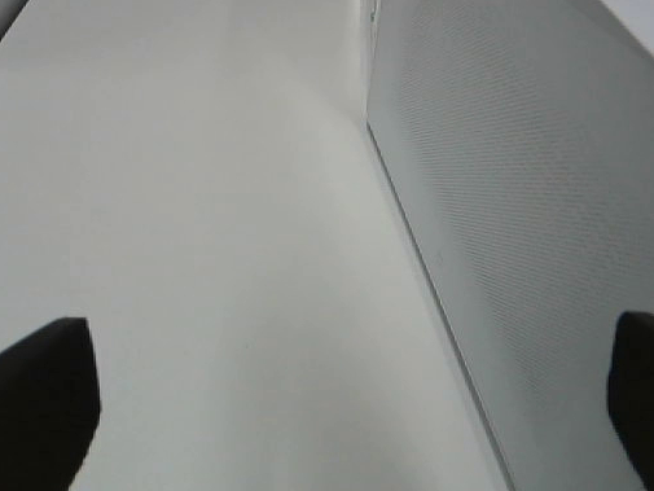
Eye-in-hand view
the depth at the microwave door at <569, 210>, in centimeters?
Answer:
25.0 cm
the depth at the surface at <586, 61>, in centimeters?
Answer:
22.2 cm
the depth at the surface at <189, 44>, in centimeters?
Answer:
57.5 cm
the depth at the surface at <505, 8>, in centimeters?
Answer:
27.0 cm
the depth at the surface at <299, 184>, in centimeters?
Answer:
47.3 cm
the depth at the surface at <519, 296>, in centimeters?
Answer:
30.4 cm
